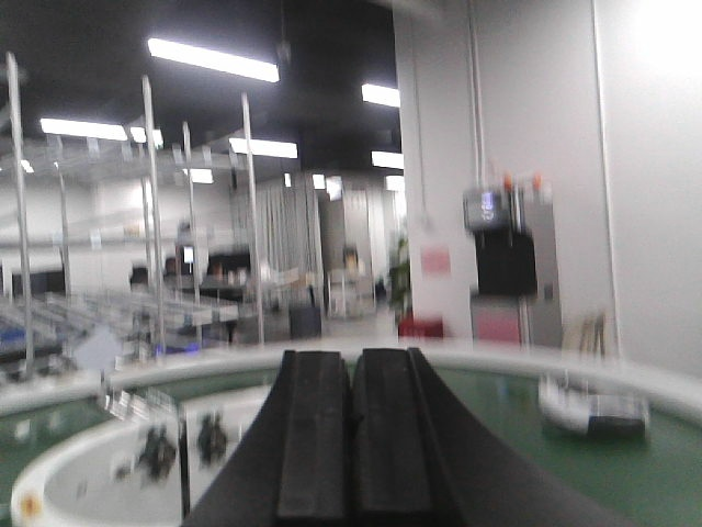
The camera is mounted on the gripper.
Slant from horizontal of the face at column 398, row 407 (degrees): 22°
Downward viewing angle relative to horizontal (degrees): 3°
